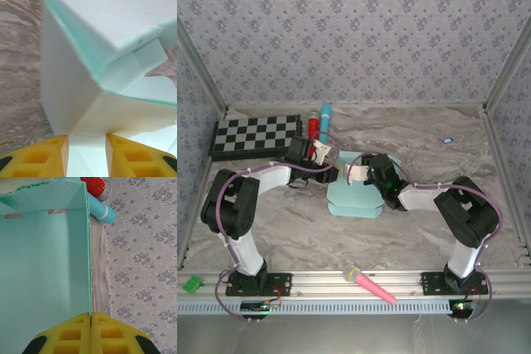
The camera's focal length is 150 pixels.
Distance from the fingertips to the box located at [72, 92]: 4.3 cm.
